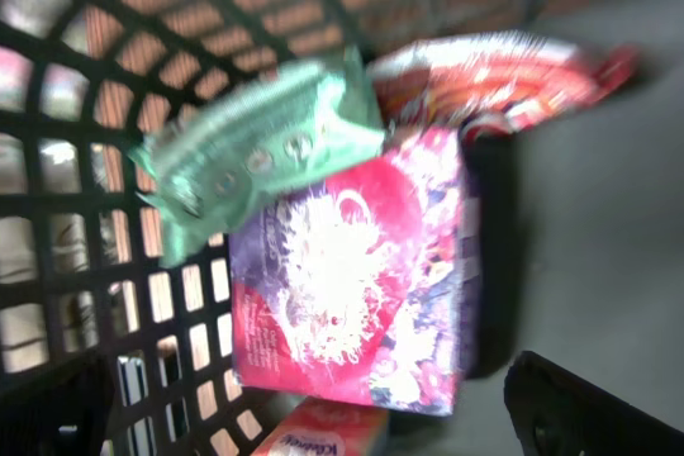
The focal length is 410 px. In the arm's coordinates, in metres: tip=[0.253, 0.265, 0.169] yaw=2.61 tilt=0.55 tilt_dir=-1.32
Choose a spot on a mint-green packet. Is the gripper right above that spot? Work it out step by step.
Mint-green packet: pixel (293, 128)
Where the gripper would land: (391, 289)
Gap right in the image ≈ -0.043 m
Gap up in the image ≈ 0.071 m
Image right, in the arm's axes = (cos(yaw), sin(yaw)) = (cos(2.61), sin(2.61)) = (-0.862, 0.507)
Image up, in the arm's axes = (-sin(yaw), cos(yaw)) = (-0.507, -0.862)
Move = gap right × image right + gap up × image up = -0.043 × (-0.862, 0.507) + 0.071 × (-0.507, -0.862) = (0.001, -0.083) m
New position = tip + move = (0.253, 0.265) + (0.001, -0.083) = (0.254, 0.182) m
Length of the move = √(0.001² + (-0.083)²) = 0.083 m
Lined up (within 0.02 m)? 0.083 ≥ 0.02, so no
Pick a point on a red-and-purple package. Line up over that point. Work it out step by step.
Red-and-purple package: pixel (348, 255)
Where the gripper would land: (391, 289)
Gap right in the image ≈ -0.021 m
Gap up in the image ≈ 0.014 m
Image right, in the arm's axes = (cos(yaw), sin(yaw)) = (cos(2.61), sin(2.61)) = (-0.862, 0.507)
Image up, in the arm's axes = (-sin(yaw), cos(yaw)) = (-0.507, -0.862)
Move = gap right × image right + gap up × image up = -0.021 × (-0.862, 0.507) + 0.014 × (-0.507, -0.862) = (0.011, -0.023) m
New position = tip + move = (0.253, 0.265) + (0.011, -0.023) = (0.264, 0.242) m
Length of the move = √(0.011² + (-0.023)²) = 0.025 m
Already lined up (within 0.02 m)? 0.025 ≥ 0.02, so no
